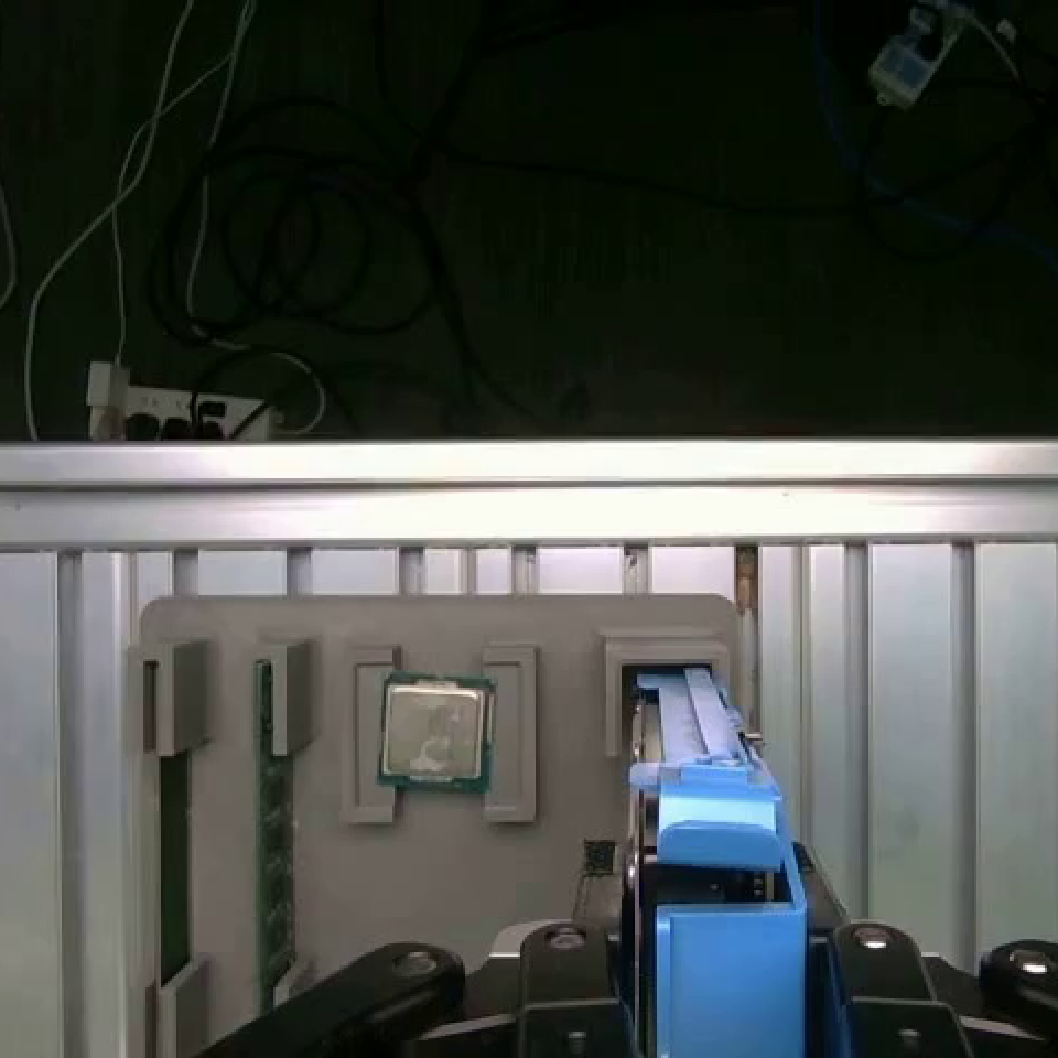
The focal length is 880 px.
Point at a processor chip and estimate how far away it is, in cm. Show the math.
Pixel: (433, 715)
Edge pixels: (432, 785), (438, 677)
Size in the image = √((438 − 432)² + (785 − 677)²) = 108 px
True size ≈ 3.6 cm
Distance from the camera = focal length × true size ÷ size in the image = 880 × 3.6 ÷ 108 = 29.3 cm
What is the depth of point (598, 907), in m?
0.12
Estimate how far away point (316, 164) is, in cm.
112.1
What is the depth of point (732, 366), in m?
1.14
